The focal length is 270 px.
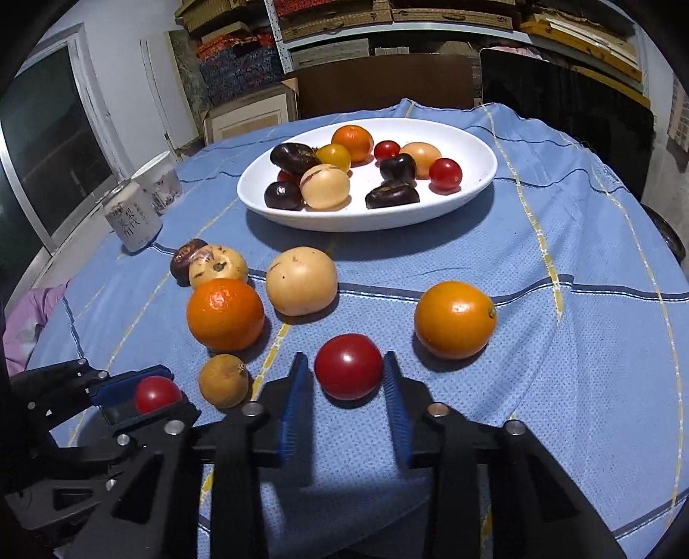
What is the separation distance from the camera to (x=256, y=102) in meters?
1.056

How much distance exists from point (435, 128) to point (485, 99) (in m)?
0.899

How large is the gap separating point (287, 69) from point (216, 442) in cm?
150.1

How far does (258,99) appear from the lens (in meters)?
1.054

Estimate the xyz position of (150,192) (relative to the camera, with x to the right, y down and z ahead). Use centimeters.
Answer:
(-29.1, -14.9, 29.3)

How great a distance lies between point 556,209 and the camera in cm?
15.9

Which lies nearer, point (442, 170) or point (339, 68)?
point (442, 170)

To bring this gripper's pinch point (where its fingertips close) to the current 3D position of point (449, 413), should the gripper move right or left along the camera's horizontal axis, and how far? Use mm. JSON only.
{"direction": "right", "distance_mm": 33}

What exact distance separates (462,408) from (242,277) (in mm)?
147

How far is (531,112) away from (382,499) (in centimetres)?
128.3

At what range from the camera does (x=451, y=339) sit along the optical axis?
0.104 metres

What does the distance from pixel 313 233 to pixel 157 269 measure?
0.588ft

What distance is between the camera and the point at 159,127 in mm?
974

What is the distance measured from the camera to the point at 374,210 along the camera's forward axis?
151 millimetres

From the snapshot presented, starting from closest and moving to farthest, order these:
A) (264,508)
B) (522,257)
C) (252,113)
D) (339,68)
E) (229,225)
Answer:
(264,508) → (522,257) → (229,225) → (339,68) → (252,113)

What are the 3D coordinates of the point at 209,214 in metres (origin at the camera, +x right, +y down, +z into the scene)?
(-0.165, -0.095, 0.280)

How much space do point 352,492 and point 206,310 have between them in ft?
0.367

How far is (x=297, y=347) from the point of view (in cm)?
14.6

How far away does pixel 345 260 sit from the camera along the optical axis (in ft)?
0.600

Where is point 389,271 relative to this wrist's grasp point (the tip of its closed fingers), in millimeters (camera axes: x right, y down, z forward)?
(26, -50, 38)

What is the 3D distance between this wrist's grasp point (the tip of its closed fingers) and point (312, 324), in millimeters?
37

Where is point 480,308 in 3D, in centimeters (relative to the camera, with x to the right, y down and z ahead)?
(5.7, 0.7, 10.2)

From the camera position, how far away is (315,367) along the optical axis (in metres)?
0.114

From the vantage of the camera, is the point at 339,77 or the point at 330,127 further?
the point at 339,77

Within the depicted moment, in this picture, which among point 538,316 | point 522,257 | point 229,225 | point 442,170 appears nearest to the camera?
point 538,316

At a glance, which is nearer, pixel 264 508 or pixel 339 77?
pixel 264 508

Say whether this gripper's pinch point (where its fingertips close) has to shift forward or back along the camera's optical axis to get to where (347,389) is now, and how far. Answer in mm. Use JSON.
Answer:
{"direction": "back", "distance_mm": 23}
